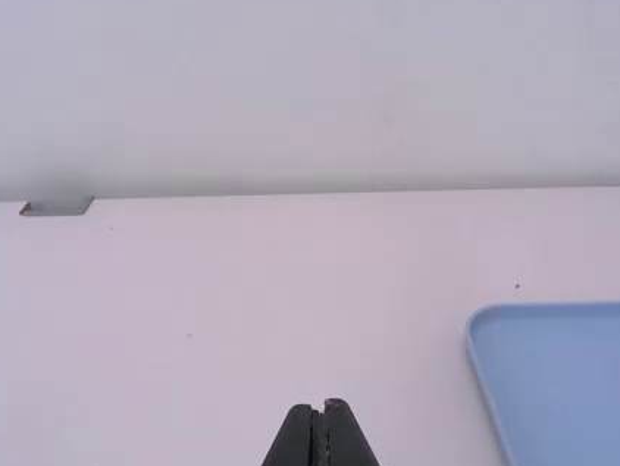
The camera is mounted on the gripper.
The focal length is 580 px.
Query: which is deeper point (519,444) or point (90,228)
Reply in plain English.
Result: Of point (519,444) and point (90,228), the more remote from the camera is point (90,228).
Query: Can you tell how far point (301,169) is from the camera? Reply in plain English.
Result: The distance between the lens and point (301,169) is 59.0cm.
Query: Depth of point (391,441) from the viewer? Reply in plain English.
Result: Looking through the camera, point (391,441) is about 32.7cm away.
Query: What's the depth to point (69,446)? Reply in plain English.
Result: The photo places point (69,446) at a depth of 32.6cm.
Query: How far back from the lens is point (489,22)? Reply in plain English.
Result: Relative to the camera, point (489,22) sits at a depth of 51.4cm.
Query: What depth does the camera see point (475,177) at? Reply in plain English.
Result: The photo places point (475,177) at a depth of 59.8cm.
